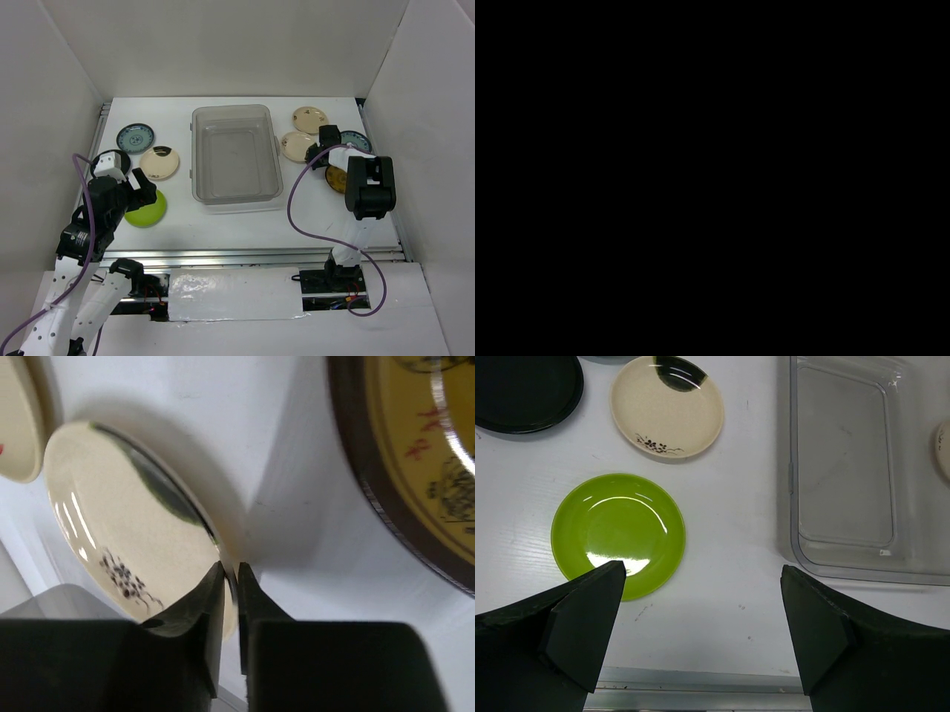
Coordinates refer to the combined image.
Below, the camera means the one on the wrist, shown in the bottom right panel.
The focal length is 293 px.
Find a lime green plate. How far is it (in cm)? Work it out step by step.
Pixel: (619, 530)
Endpoints: (558, 510), (681, 558)
Apparent size = √((681 − 558)² + (558 − 510)²) = 132 px
True size ≈ 15.2 cm
Distance from the camera = focal length × true size / apparent size = 293 × 15.2 / 132 = 33.7 cm
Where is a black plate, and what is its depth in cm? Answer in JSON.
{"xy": [523, 393], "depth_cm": 34.6}
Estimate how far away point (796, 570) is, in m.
0.128
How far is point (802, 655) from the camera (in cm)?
11.3
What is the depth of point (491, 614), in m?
0.082
